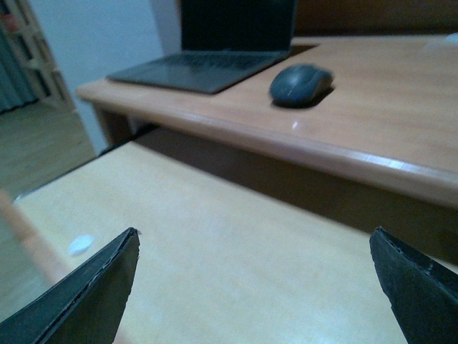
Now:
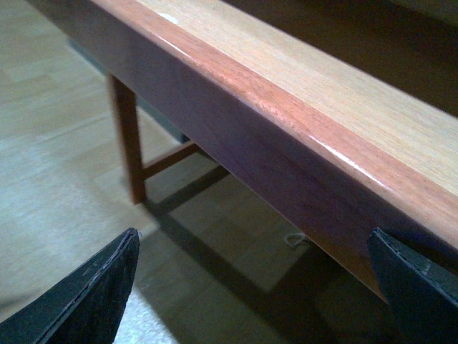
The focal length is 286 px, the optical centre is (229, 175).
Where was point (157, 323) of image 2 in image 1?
out of view
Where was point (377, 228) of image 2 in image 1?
on the gripper
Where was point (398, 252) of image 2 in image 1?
on the gripper
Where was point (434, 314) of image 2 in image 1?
on the gripper
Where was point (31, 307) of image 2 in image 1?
on the gripper
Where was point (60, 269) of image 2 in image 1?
out of view
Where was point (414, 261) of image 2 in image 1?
on the gripper
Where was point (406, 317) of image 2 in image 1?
on the gripper
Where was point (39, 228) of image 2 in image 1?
out of view
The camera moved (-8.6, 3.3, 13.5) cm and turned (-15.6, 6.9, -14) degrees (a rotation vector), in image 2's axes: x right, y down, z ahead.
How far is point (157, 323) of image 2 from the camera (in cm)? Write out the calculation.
Match in image 1: out of view, so can't triangulate
Estimated depth ≈ 69.9 cm
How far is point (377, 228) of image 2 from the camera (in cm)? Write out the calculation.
Match in image 1: it moves with the camera, so can't triangulate
Estimated depth ≈ 9.8 cm
